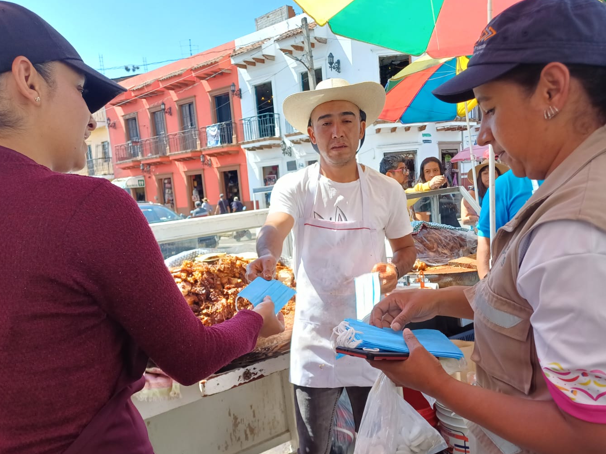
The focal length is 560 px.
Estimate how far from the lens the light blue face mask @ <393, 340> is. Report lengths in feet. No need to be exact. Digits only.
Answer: 3
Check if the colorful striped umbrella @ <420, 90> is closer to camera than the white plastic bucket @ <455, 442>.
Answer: No
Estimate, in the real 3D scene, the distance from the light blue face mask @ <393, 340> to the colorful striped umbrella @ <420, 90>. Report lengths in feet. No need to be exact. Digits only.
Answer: 13
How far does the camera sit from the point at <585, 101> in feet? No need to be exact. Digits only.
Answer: 3
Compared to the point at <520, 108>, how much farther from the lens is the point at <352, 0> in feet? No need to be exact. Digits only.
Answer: 4
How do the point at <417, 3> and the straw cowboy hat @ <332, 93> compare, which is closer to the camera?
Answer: straw cowboy hat @ <332, 93>
